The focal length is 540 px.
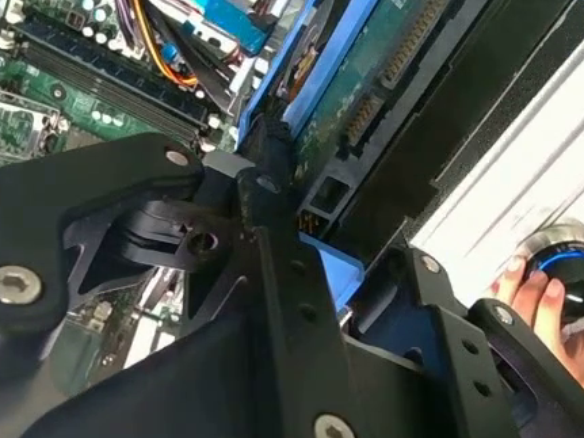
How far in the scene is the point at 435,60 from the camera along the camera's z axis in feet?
0.349

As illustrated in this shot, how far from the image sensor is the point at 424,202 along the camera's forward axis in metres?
0.120

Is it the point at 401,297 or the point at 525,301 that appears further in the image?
the point at 525,301

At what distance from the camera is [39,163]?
0.286 feet

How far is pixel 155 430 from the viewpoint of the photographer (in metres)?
0.062

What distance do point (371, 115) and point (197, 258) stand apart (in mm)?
47

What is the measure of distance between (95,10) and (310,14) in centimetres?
22.4

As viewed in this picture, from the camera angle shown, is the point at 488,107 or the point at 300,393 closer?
the point at 300,393

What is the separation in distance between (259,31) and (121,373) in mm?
147

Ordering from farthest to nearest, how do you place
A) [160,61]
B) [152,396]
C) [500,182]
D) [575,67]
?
1. [500,182]
2. [575,67]
3. [160,61]
4. [152,396]

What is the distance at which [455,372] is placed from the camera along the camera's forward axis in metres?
0.085

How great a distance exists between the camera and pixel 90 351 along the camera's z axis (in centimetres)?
43.3

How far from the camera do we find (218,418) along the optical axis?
6.7cm

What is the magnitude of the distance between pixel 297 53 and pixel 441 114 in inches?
3.01

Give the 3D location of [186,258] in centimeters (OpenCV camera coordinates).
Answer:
(-2.1, 0.8, 10.6)

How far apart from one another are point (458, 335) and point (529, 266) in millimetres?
393

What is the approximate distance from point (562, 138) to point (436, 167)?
0.349 m

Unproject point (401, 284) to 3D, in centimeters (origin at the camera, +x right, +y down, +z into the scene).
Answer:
(2.4, 1.4, 11.8)

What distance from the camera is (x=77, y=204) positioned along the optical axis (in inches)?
3.25

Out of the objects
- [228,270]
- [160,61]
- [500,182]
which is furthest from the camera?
[500,182]

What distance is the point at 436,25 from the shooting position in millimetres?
104

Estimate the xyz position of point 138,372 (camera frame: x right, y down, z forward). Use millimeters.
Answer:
(-19, 19, 68)

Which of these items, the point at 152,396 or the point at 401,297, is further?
the point at 401,297
